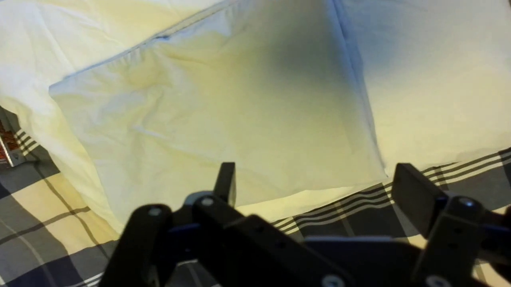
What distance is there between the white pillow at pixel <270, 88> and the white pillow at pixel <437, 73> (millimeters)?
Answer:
175
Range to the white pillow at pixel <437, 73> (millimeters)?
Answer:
306
